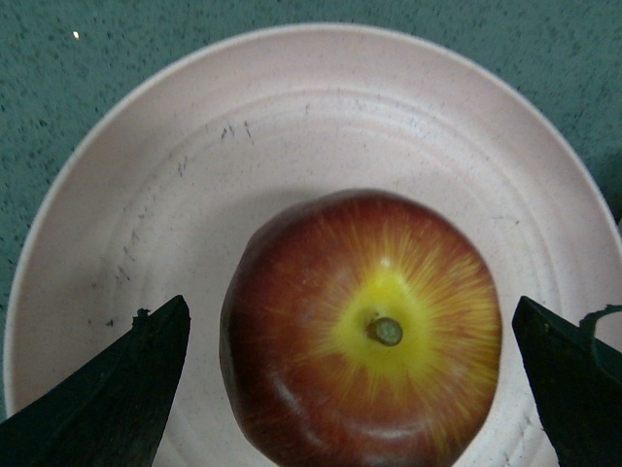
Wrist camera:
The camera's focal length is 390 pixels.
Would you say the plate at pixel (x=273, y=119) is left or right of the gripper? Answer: left
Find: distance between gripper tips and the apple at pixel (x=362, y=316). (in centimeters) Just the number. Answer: 1.6
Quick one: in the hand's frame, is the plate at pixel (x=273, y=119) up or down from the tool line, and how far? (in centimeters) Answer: 3.0 up
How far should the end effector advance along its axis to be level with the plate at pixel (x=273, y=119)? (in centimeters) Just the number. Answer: 8.2
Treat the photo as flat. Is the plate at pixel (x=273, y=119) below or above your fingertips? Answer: above
